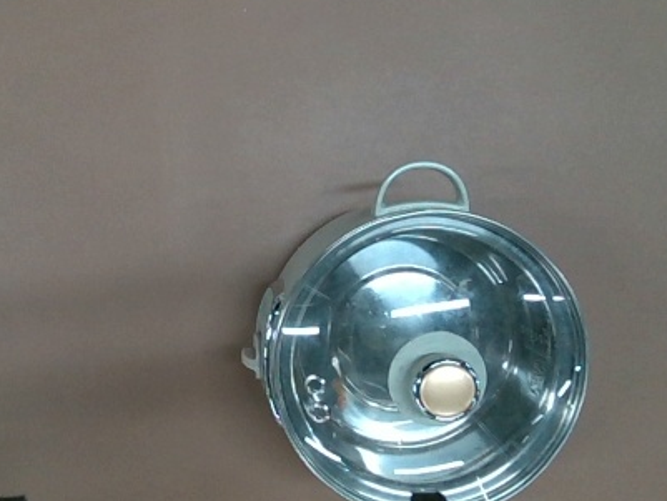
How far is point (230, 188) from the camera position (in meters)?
0.60

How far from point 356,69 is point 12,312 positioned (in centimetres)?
39.9

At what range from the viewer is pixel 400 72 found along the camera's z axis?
0.61m

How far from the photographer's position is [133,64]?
582 mm

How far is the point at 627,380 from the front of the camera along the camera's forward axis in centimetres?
65.2

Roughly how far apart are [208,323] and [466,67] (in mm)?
339

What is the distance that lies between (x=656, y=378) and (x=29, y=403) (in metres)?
0.61

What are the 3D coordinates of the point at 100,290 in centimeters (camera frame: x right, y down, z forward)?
(-22.3, 3.8, 59.6)

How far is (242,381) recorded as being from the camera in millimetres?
616

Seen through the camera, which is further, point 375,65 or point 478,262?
point 375,65

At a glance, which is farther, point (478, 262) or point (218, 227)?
point (218, 227)

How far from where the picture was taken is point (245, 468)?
2.046ft

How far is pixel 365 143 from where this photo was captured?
0.61m

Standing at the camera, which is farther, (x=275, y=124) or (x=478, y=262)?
(x=275, y=124)

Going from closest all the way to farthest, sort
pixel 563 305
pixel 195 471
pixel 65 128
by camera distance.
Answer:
1. pixel 563 305
2. pixel 65 128
3. pixel 195 471

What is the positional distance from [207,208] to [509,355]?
0.977 feet

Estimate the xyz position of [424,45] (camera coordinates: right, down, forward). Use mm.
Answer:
(82, -187, 607)

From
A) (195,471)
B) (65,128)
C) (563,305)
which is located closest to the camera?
(563,305)

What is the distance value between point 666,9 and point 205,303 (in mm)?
503

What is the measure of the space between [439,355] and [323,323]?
135 millimetres

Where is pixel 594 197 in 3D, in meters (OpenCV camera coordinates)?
(0.243, -0.049, 0.634)

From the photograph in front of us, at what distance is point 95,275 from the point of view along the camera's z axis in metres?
0.59

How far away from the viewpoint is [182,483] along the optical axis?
619 mm
